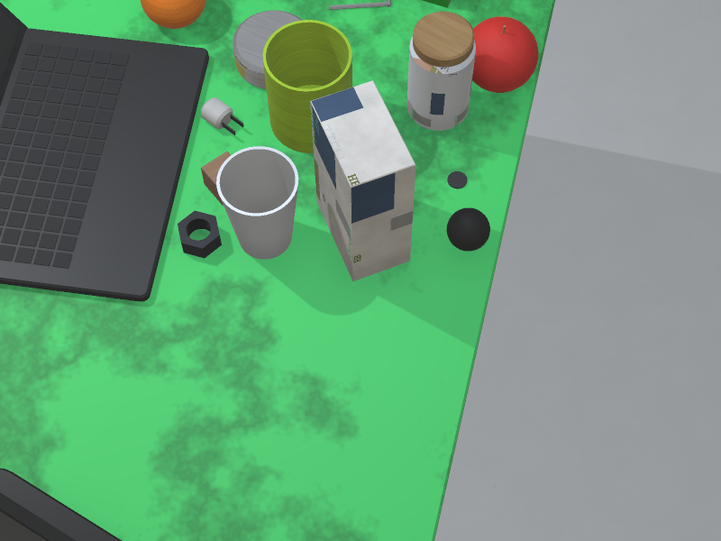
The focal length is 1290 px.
Let me know the depth of the surface at 703,89. In metres, please. Answer: It's roughly 2.14 metres from the lens.
If you measured straight from the coin near 457,179 to the surface at 226,155 with a ruler, what would you get in metres? Answer: Roughly 0.24 metres in a straight line.
How far off is the hex key near 360,5 from whoever took this picture in metres? Answer: Roughly 1.42 metres from the viewpoint.
Give me the range from the camera to the surface at 627,264. In metres, please. Answer: 1.98 metres, roughly.
Judging from the image, how far is the hex key near 360,5 from the laptop near 90,156 in metres? Answer: Best guess: 0.34 metres.
is the plug near 219,114 closer than 0.6 metres to the camera
Write 1 for yes and 0 for no. Answer: 0
In the actual world, the surface at 12,423 is how far from the surface at 703,89 in metres? Answer: About 1.37 metres, straight-line.
How far is the surface at 649,344 to the plug near 219,114 in metres? Answer: Looks like 0.87 metres.
